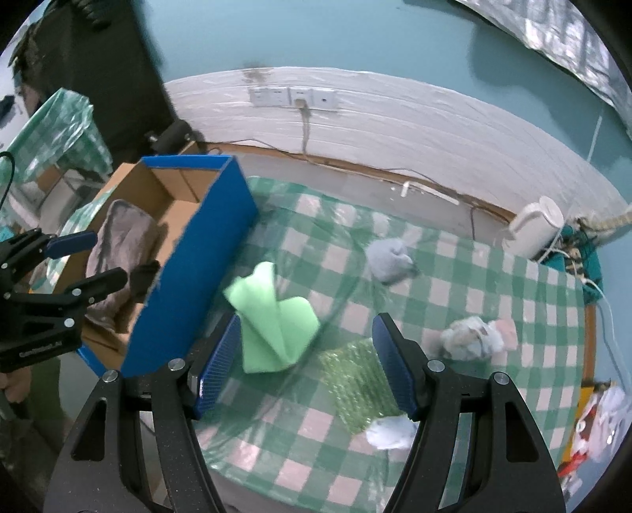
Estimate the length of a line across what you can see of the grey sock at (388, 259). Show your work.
True size: about 4.6 cm
Edges: (370, 268), (406, 251)
Size in the image = sqrt((406 - 370)^2 + (268 - 251)^2) = 40 px
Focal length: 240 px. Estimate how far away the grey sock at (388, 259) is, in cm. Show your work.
Distance = focal length * true size / size in the image = 240 * 4.6 / 40 = 27.6 cm
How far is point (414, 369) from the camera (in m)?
0.07
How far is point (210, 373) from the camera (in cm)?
7.4
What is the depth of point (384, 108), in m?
0.64
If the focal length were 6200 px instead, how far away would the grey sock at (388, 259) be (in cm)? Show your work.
Distance = focal length * true size / size in the image = 6200 * 4.6 / 40 = 713.0 cm
